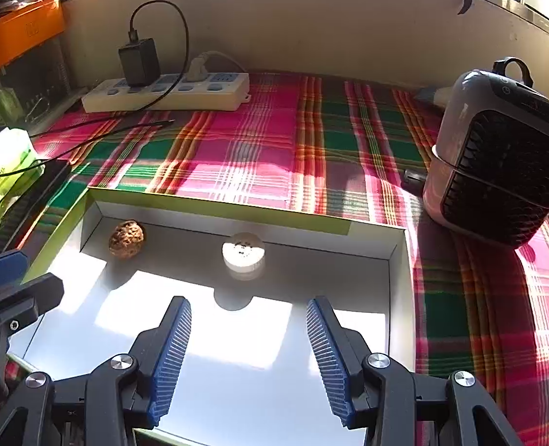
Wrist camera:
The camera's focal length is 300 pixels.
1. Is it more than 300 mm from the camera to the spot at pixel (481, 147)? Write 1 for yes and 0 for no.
0
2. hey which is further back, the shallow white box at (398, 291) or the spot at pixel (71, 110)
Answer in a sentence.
Of the shallow white box at (398, 291) and the spot at pixel (71, 110), the more remote from the camera is the spot at pixel (71, 110).
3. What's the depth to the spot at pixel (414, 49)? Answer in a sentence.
The depth at the spot at pixel (414, 49) is 374 mm.
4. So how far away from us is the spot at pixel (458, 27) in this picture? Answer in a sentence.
Looking through the camera, the spot at pixel (458, 27) is about 325 mm away.
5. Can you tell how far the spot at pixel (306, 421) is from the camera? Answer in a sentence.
The spot at pixel (306, 421) has a depth from the camera of 137 mm.
